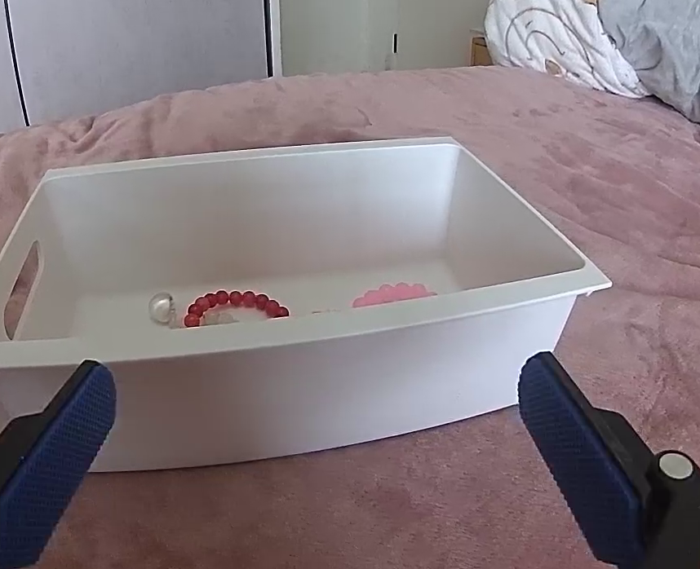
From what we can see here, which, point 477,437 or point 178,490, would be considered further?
point 477,437

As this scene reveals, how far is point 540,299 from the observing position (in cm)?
20.7

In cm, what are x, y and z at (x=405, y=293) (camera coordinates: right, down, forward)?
(3.9, 0.6, 35.8)

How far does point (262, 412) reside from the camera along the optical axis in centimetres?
21.7

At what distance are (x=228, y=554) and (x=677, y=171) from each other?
679 millimetres

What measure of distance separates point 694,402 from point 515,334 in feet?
0.511

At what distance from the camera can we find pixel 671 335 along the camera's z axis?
316 millimetres

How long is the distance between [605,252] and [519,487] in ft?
0.880

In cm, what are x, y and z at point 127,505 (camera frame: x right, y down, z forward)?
(-10.7, 11.3, 21.4)

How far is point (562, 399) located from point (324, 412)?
15.4cm

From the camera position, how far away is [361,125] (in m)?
0.583

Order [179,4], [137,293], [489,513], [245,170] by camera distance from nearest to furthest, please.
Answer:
[489,513] < [245,170] < [137,293] < [179,4]

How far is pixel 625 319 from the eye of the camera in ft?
1.108

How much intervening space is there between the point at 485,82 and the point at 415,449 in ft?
2.204

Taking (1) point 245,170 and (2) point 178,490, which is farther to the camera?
(1) point 245,170

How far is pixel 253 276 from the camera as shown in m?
0.363

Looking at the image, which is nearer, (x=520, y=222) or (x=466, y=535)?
(x=466, y=535)

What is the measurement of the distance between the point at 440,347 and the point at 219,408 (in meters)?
0.099

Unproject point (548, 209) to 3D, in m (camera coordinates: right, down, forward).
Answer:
(0.201, -0.071, 0.475)

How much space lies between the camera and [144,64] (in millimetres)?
1502

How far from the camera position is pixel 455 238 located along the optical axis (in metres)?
0.371

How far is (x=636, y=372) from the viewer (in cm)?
29.1

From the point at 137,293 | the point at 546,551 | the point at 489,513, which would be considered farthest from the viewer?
the point at 137,293
